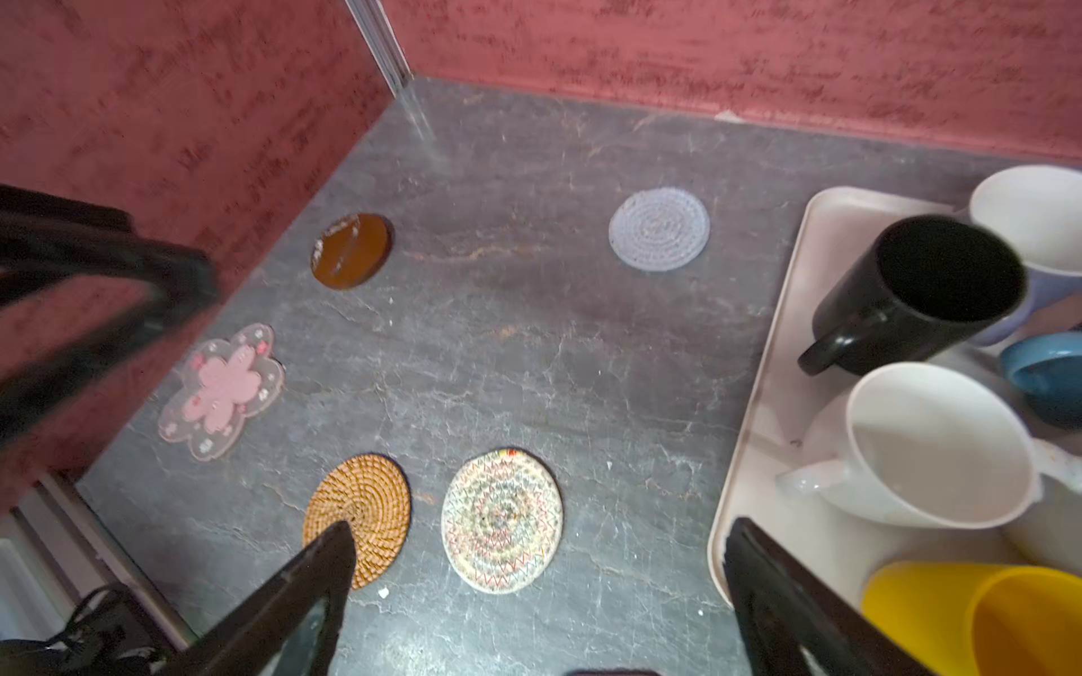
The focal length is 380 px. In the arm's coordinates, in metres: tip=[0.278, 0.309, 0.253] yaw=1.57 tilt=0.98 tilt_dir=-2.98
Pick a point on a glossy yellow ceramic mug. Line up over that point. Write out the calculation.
Glossy yellow ceramic mug: at (982, 621)
Where the gripper would land: (602, 547)
Offset right in the picture ~ 0.178 m
Offset up in the picture ~ -0.030 m
Picture right, in the arm's axes = (cos(yaw), sin(yaw)) = (cos(1.57), sin(1.57)) = (0.001, 1.000)
Picture up, in the arm's axes = (-sin(yaw), cos(yaw)) = (-1.000, 0.001)
Move = offset right * picture right + offset up * picture up = 0.178 * (0.001, 1.000) + (-0.030) * (-1.000, 0.001) = (0.030, 0.178) m
Goal = tip + move = (0.278, 0.309) + (0.030, 0.178) = (0.308, 0.487) m
Length of the move = sqrt(0.030**2 + 0.178**2) = 0.181 m
Lined up to begin with (within 0.02 m)? 0.181 >= 0.02, so no
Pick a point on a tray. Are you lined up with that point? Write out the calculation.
Tray: at (843, 545)
Where the gripper would land: (602, 547)
Offset right in the picture ~ 0.171 m
Offset up in the picture ~ -0.001 m
Picture right, in the arm's axes = (cos(yaw), sin(yaw)) = (cos(1.57), sin(1.57)) = (0.001, 1.000)
Picture up, in the arm's axes = (-sin(yaw), cos(yaw)) = (-1.000, 0.001)
Move = offset right * picture right + offset up * picture up = 0.171 * (0.001, 1.000) + (-0.001) * (-1.000, 0.001) = (0.001, 0.171) m
Goal = tip + move = (0.278, 0.309) + (0.001, 0.171) = (0.279, 0.480) m
Length of the move = sqrt(0.001**2 + 0.171**2) = 0.171 m
Lined up (within 0.02 m)? 0.171 >= 0.02, so no
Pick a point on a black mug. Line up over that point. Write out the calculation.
Black mug: at (937, 280)
Where the gripper would land: (602, 547)
Offset right in the picture ~ 0.265 m
Offset up in the picture ~ 0.161 m
Picture right, in the arm's axes = (cos(yaw), sin(yaw)) = (cos(1.57), sin(1.57)) = (0.001, 1.000)
Picture up, in the arm's axes = (-sin(yaw), cos(yaw)) = (-1.000, 0.001)
Move = offset right * picture right + offset up * picture up = 0.265 * (0.001, 1.000) + 0.161 * (-1.000, 0.001) = (-0.161, 0.265) m
Goal = tip + move = (0.278, 0.309) + (-0.161, 0.265) = (0.117, 0.574) m
Length of the move = sqrt((-0.161)**2 + 0.265**2) = 0.310 m
Lined up to begin with (within 0.02 m)? 0.310 >= 0.02, so no
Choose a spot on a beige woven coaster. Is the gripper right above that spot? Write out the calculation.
Beige woven coaster: at (362, 494)
Where the gripper would land: (602, 547)
Offset right in the picture ~ -0.220 m
Offset up in the picture ~ 0.042 m
Picture right, in the arm's axes = (cos(yaw), sin(yaw)) = (cos(1.57), sin(1.57)) = (0.001, 1.000)
Picture up, in the arm's axes = (-sin(yaw), cos(yaw)) = (-1.000, 0.001)
Move = offset right * picture right + offset up * picture up = -0.220 * (0.001, 1.000) + 0.042 * (-1.000, 0.001) = (-0.042, -0.220) m
Goal = tip + move = (0.278, 0.309) + (-0.042, -0.220) = (0.236, 0.089) m
Length of the move = sqrt((-0.042)**2 + (-0.220)**2) = 0.224 m
Lined up (within 0.02 m)? 0.224 >= 0.02, so no
